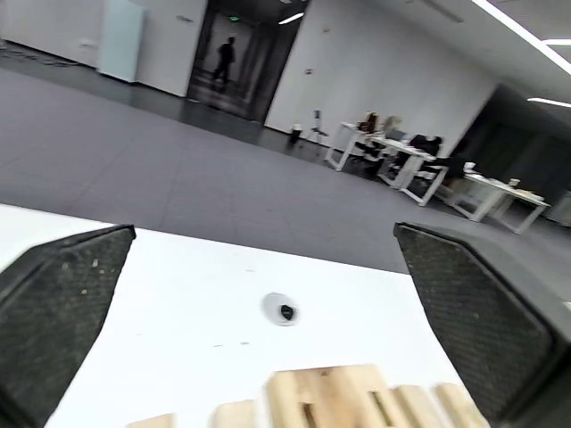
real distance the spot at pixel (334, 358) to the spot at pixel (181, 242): 28.8 cm
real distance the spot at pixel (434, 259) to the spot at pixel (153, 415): 27.1 cm
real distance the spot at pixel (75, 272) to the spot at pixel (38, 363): 2.1 cm
